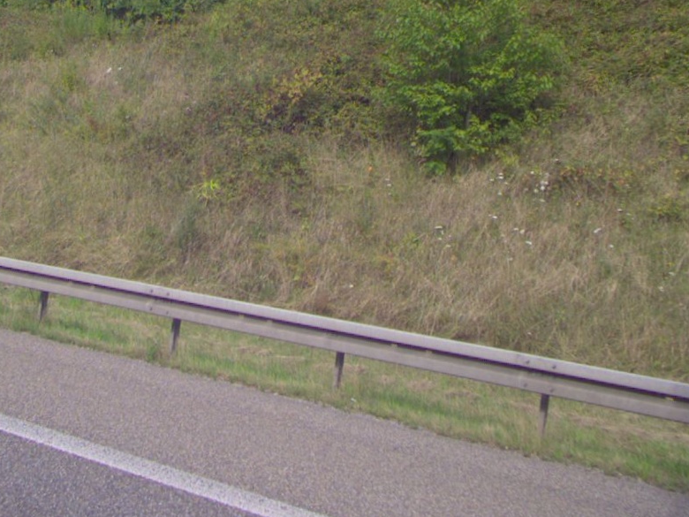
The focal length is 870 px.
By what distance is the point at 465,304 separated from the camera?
12.5 m

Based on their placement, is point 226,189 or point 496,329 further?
point 226,189

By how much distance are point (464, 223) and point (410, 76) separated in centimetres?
375

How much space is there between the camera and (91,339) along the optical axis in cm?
975

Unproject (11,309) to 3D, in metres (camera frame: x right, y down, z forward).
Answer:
(-4.66, 0.71, 11.74)

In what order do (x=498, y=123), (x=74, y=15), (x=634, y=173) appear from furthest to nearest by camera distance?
(x=74, y=15) > (x=498, y=123) > (x=634, y=173)

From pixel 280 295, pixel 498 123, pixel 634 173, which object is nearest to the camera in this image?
pixel 280 295

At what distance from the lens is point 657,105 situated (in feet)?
55.0

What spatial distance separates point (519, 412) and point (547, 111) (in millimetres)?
7076

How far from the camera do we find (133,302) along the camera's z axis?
955 centimetres

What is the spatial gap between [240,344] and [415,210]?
4412 mm

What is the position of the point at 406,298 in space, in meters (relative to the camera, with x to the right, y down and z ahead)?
(0.83, 0.52, 12.42)

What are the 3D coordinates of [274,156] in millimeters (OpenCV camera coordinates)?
(-1290, -1770, 15733)

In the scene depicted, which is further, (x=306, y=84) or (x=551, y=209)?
(x=306, y=84)

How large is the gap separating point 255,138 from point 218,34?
768 cm

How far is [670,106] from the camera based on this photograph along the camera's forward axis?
1651cm

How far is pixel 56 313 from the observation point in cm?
1252

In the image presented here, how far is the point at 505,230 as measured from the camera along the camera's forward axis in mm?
13866

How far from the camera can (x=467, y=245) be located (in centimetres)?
1383

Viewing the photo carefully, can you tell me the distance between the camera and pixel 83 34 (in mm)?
25837

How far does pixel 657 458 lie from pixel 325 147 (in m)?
9.49

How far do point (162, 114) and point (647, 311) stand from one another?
37.8ft

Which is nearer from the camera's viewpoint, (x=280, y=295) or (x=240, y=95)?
(x=280, y=295)
